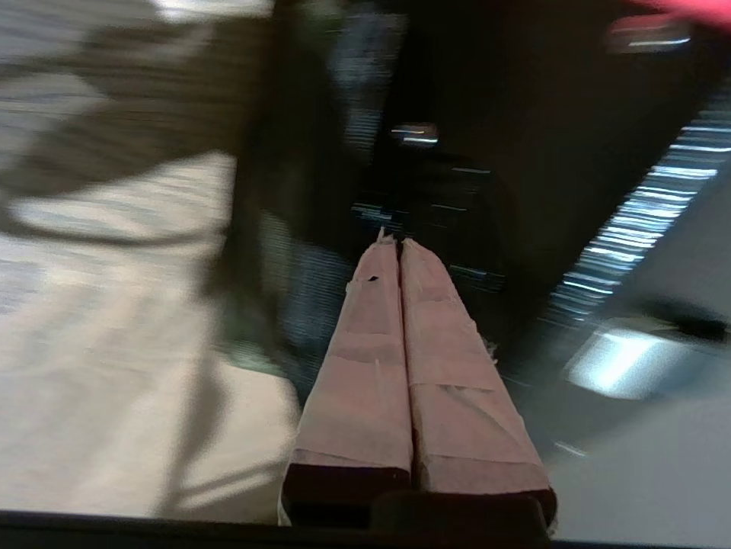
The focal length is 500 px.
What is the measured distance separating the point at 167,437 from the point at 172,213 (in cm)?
16.6

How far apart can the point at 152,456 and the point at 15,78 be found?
0.243 m

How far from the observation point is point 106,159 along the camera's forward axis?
0.198 metres

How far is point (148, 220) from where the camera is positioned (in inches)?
8.83

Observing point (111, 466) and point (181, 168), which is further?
point (111, 466)

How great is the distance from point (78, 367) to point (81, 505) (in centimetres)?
12.4

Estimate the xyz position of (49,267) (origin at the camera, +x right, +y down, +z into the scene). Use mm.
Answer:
(-138, -3, 210)

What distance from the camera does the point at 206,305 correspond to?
0.273 meters

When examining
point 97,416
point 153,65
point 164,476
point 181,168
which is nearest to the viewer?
point 153,65

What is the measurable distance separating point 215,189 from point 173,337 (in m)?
0.092

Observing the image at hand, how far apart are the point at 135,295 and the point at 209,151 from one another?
0.082 metres

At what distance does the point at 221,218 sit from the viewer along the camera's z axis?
9.64 inches

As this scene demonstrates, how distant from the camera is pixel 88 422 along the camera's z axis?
271mm

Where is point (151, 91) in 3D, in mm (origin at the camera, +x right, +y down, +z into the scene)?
(-85, -72, 193)

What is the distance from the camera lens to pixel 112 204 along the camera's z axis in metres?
0.210

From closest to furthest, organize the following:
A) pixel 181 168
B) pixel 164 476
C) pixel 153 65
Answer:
pixel 153 65 < pixel 181 168 < pixel 164 476

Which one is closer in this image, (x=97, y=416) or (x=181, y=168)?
(x=181, y=168)

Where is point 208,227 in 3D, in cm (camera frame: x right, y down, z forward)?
(-7.9, -2.3, 24.4)

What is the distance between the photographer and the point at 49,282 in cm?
21.3

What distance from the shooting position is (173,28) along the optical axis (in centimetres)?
18.5

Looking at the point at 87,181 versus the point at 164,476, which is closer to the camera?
the point at 87,181

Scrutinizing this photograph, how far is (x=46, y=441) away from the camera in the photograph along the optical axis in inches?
10.34

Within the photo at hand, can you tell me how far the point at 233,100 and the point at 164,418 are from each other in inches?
7.92
